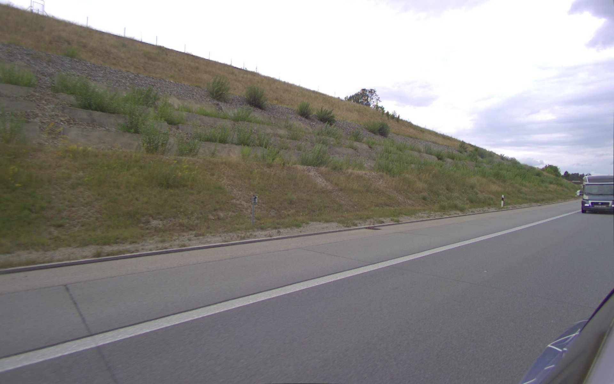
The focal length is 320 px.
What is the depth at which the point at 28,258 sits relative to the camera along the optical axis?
20.2 ft

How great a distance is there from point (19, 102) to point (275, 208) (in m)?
12.7

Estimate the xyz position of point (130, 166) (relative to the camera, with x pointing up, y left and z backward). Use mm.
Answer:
(774, 6358, -11717)

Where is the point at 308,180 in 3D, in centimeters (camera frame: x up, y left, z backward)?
(43, -29, -1711)

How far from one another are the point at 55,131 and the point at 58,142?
111 cm

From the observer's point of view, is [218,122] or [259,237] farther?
[218,122]

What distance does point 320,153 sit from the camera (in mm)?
24062

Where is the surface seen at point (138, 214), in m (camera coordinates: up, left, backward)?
(-0.75, 4.88, -9.45)

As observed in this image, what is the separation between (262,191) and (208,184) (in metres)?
2.39

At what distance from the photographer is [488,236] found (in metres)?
10.3

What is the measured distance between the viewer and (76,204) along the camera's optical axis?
8.99 m

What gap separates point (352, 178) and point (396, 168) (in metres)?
6.26

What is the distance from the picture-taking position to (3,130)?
10810 mm

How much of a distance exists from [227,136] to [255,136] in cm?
245

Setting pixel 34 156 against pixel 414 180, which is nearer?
pixel 34 156

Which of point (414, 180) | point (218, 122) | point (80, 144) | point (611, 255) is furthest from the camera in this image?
point (414, 180)

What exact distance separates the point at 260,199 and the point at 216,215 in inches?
106

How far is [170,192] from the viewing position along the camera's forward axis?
11.1m

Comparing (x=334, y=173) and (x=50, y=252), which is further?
(x=334, y=173)

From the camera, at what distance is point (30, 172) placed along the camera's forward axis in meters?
9.35

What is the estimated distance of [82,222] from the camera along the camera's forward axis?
8.42 m

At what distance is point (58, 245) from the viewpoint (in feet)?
23.5

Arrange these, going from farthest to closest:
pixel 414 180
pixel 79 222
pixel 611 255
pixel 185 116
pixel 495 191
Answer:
pixel 495 191
pixel 414 180
pixel 185 116
pixel 79 222
pixel 611 255
